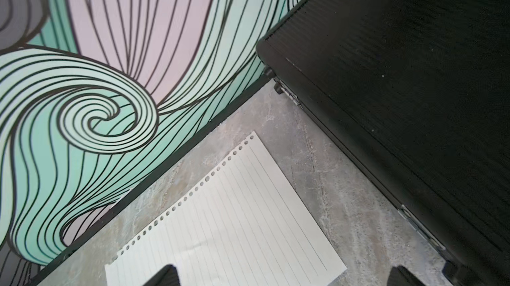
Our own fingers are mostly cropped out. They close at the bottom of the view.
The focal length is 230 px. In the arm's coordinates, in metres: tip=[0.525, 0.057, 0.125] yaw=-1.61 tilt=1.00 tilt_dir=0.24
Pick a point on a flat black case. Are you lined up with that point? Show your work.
Flat black case: at (456, 109)
Where the gripper would land, going straight down: (333, 279)
Error right in the image: about 0.101 m
Error up in the image: about 0.092 m
Image right, in the arm's axes = (cos(yaw), sin(yaw)) = (cos(-1.61), sin(-1.61)) = (-0.039, -0.999)
Image up, in the arm's axes = (-sin(yaw), cos(yaw)) = (0.999, -0.039)
Move = error right * image right + error up * image up = 0.101 * (-0.039, -0.999) + 0.092 * (0.999, -0.039) = (0.088, -0.104) m
Goal = tip + move = (0.525, 0.057) + (0.088, -0.104) = (0.613, -0.047) m
Length of the move = sqrt(0.088^2 + (-0.104)^2) = 0.136 m
Lined up (within 0.02 m)? 0.136 >= 0.02, so no
